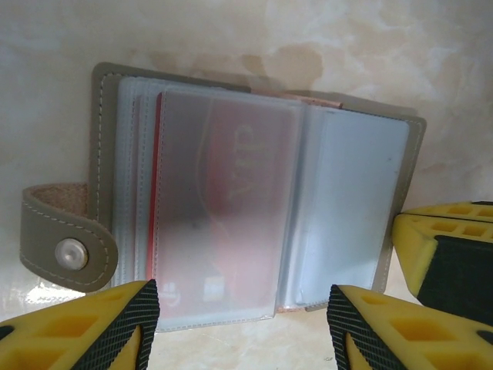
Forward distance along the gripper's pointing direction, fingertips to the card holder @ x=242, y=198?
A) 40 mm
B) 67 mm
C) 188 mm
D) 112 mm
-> A
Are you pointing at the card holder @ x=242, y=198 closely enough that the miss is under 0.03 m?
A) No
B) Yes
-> B
